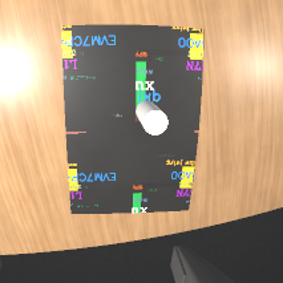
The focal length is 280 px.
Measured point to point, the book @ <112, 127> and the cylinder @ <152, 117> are 7 centimetres apart.
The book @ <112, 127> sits 32 centimetres from the camera.
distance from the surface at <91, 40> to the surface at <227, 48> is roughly 17 centimetres
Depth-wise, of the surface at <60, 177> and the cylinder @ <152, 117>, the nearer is the cylinder @ <152, 117>.
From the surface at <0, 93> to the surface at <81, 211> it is 19 centimetres.
